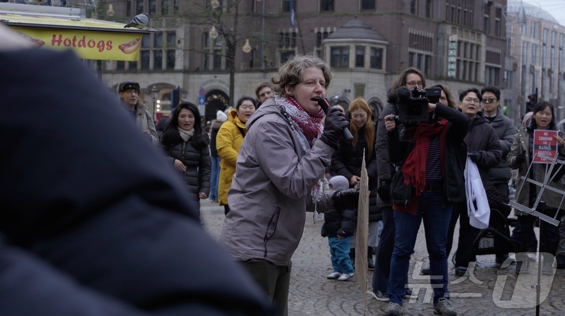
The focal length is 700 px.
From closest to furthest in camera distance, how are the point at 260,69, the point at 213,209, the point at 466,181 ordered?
the point at 466,181
the point at 213,209
the point at 260,69

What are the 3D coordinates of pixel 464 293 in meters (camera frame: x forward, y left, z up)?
(6.64, -1.72, -1.28)

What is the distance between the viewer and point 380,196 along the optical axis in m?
6.07

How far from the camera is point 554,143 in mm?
7062

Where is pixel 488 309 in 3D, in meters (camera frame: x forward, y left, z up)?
(6.07, -1.78, -1.30)

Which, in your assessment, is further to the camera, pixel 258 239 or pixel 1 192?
pixel 258 239

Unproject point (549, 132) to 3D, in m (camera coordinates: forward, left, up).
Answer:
(6.90, -2.62, 0.25)

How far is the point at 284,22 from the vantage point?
47219 millimetres

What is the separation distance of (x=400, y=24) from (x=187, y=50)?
13.9 meters

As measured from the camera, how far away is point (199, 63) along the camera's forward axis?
47938 millimetres

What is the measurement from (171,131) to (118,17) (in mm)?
36190

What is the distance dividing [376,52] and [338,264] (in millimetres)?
38919

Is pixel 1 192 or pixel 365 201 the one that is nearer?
pixel 1 192

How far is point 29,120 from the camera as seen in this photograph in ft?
2.17

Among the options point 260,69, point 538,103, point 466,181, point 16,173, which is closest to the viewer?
point 16,173

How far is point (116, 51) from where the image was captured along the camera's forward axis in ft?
22.2

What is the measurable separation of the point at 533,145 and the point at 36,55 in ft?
22.3

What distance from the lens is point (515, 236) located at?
818 cm

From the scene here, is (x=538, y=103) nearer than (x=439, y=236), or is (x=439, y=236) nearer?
(x=439, y=236)

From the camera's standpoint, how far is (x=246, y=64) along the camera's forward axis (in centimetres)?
4666

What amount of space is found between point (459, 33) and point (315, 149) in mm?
50487

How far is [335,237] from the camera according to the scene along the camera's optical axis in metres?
7.21

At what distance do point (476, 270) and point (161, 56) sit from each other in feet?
141
